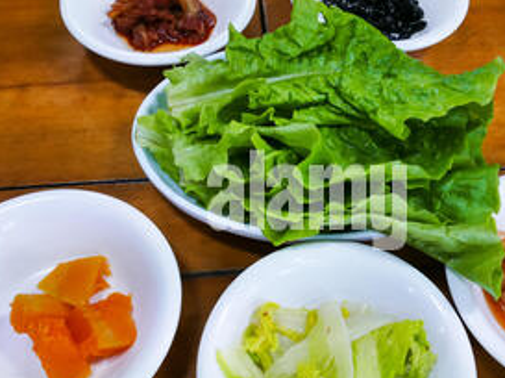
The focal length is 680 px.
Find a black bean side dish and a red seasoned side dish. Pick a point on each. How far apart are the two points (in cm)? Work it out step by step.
Black bean side dish: pixel (380, 4), depth ≈ 44.4 cm
Red seasoned side dish: pixel (161, 19), depth ≈ 44.0 cm
Difference in the image plane ≈ 14.1 cm
Depth difference = 44.4 - 44.0 = 0.4 cm
Total distance = √(difference in the image plane² + depth difference²) = √(14.1² + 0.4²) = 14.1 cm
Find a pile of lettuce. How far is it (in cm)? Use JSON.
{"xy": [337, 130], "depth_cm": 32.9}
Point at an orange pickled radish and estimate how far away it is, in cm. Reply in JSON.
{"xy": [58, 354], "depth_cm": 29.0}
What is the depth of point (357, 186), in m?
0.314
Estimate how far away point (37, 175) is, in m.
0.380
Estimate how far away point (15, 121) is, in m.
0.400
